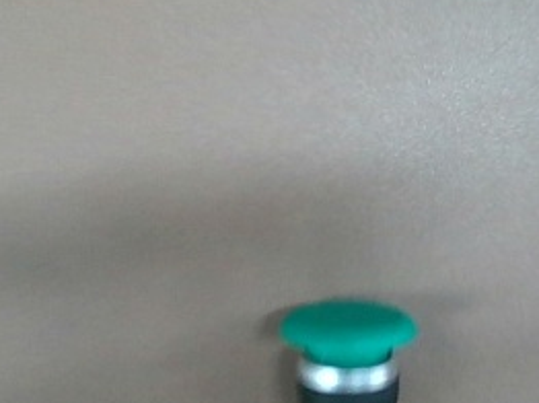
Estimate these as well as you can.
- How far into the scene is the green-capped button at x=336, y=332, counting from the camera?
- 21.6 cm.
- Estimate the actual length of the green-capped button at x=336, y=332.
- 3.7 cm.
